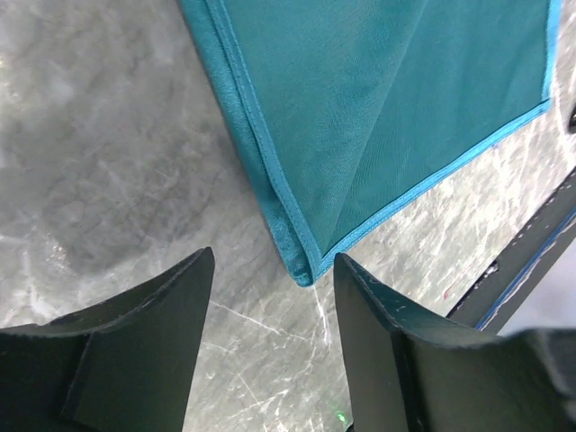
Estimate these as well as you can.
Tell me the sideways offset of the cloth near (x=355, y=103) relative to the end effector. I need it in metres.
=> 0.039 m to the right
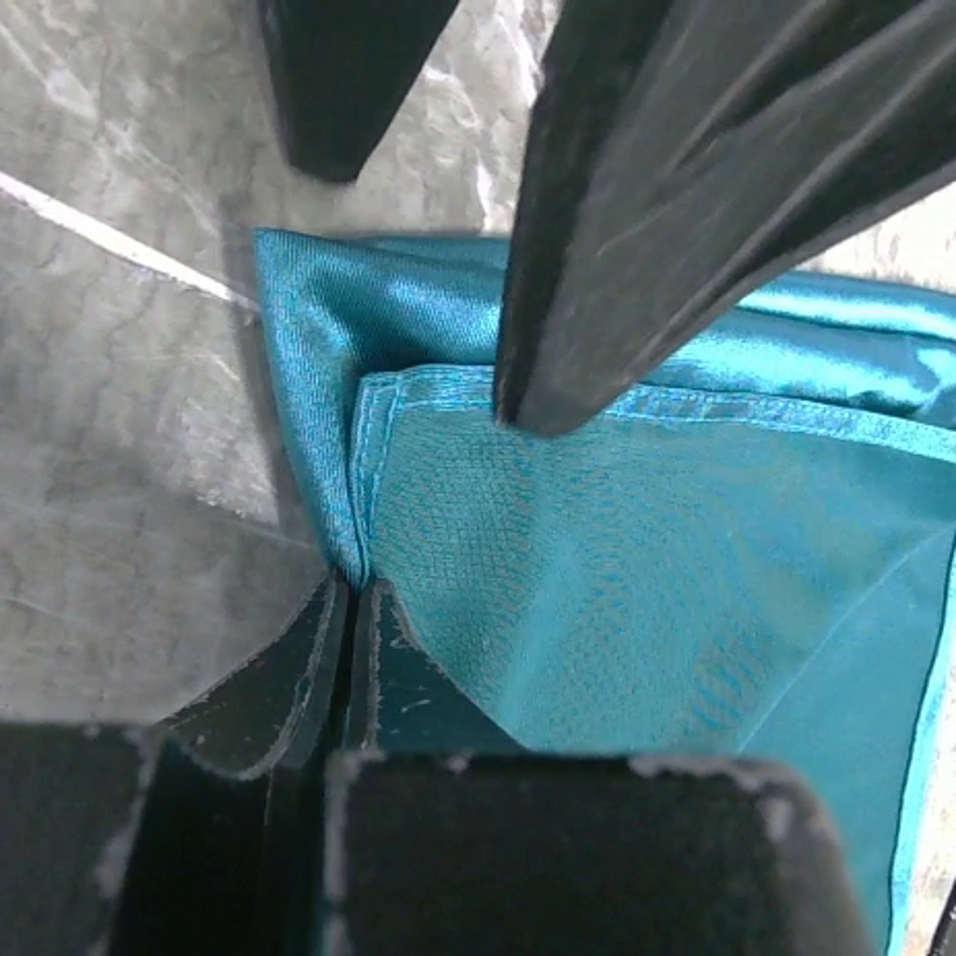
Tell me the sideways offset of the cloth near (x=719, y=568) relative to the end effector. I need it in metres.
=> 0.087 m to the right
